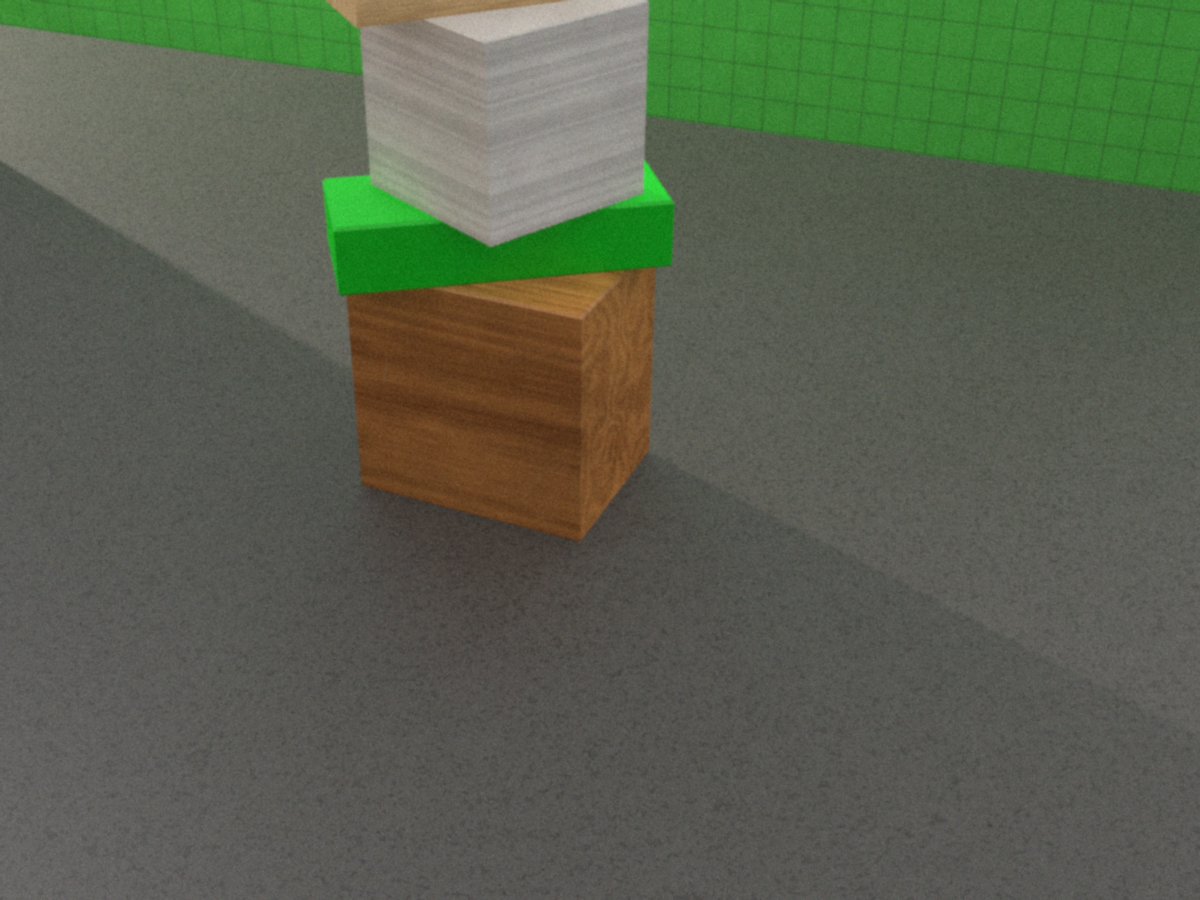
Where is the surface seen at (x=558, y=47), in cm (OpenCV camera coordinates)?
(-1.2, -11.5, 44.9)

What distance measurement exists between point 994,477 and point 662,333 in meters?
0.156

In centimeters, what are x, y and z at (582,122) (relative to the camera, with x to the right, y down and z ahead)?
(-0.5, -9.7, 46.7)

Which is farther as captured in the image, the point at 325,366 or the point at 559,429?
the point at 325,366

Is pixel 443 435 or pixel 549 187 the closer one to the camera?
pixel 549 187

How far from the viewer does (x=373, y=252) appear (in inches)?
18.90

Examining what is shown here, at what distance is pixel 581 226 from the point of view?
491mm

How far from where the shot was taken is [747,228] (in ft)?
2.418

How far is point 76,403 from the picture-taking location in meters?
0.594

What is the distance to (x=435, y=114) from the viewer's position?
460mm

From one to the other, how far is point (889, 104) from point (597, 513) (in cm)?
63.3

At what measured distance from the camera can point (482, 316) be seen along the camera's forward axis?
1.611ft

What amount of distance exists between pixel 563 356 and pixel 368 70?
4.15 inches

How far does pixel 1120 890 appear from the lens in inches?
15.65

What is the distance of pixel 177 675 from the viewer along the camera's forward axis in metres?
0.463

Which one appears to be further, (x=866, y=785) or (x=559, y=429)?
(x=559, y=429)

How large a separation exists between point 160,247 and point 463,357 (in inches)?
10.55
